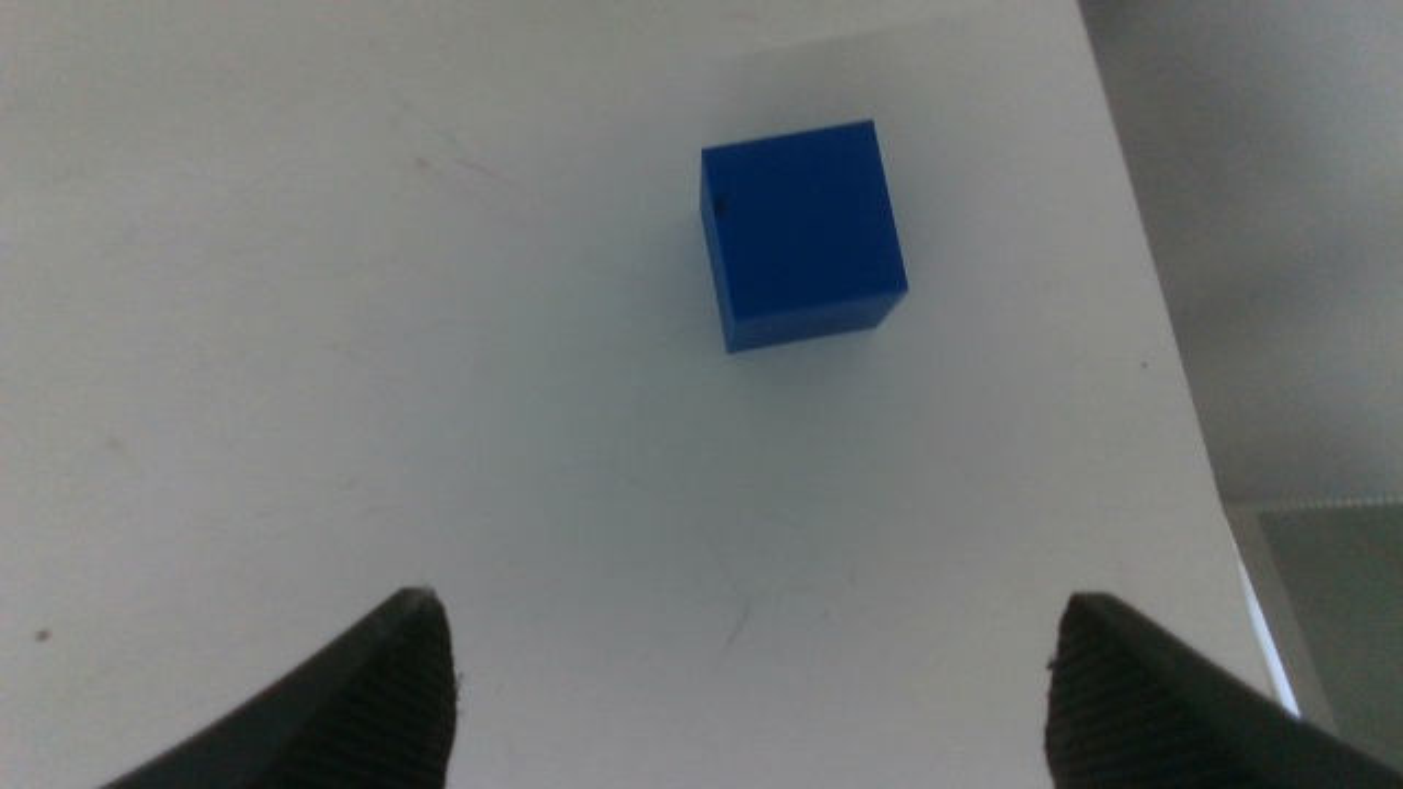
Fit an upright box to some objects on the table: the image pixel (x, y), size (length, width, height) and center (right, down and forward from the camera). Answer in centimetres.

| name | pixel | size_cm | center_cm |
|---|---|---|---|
| blue cube | [801, 233] | [5.2, 5.0, 5.1] | [2.6, -4.1, 29.4] |

